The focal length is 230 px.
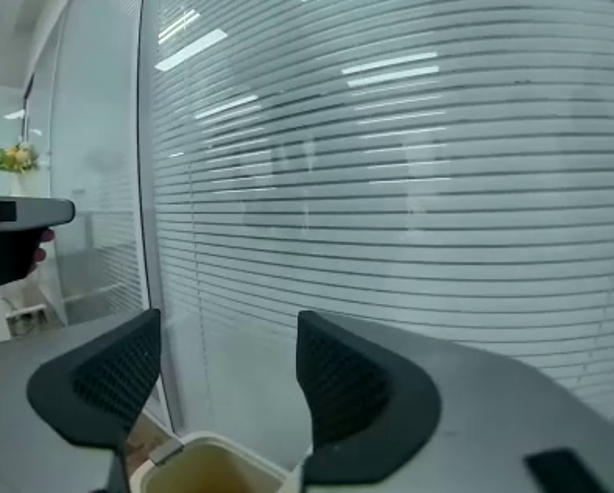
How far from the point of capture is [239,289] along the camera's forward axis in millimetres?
433

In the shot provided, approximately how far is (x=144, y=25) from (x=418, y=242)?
2.564 ft

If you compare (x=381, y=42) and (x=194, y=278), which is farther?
(x=194, y=278)

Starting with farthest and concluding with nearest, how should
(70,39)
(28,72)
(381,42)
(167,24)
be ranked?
(28,72) → (70,39) → (167,24) → (381,42)

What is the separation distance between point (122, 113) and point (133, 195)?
24.9 centimetres

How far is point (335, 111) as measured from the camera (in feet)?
0.96

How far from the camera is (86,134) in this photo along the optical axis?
19.97 inches

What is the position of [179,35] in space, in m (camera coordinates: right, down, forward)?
(-0.250, -0.455, 0.325)

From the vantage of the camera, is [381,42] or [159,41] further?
[159,41]

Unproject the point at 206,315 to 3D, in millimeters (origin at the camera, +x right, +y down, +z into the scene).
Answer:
(-207, 158, 482)

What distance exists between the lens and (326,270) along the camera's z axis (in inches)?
14.26

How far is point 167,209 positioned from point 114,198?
0.780 ft

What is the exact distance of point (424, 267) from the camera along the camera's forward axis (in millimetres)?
313

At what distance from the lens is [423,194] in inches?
11.44

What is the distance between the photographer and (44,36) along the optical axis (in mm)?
516

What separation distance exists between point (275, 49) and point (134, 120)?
40.0 cm

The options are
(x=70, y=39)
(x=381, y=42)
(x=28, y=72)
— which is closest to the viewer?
(x=381, y=42)

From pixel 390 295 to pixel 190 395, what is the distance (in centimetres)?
58.9

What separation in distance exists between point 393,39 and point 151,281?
2.191 feet

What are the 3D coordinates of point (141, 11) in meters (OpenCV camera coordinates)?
(-0.417, -0.638, 0.328)

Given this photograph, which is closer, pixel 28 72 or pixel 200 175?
pixel 200 175

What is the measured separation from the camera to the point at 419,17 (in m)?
0.22

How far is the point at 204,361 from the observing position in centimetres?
51.8
